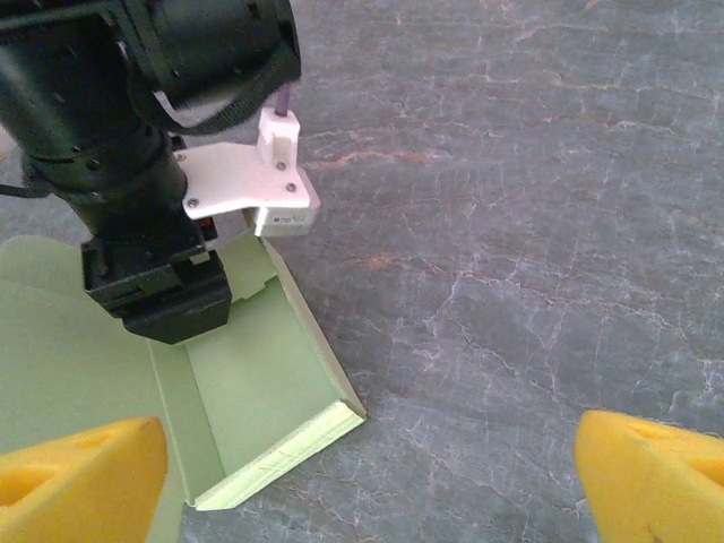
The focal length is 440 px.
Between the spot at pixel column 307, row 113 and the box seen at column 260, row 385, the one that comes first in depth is the box seen at column 260, row 385.
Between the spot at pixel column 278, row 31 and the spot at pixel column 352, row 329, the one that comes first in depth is the spot at pixel column 278, row 31.
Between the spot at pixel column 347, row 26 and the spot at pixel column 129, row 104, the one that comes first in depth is the spot at pixel column 129, row 104.
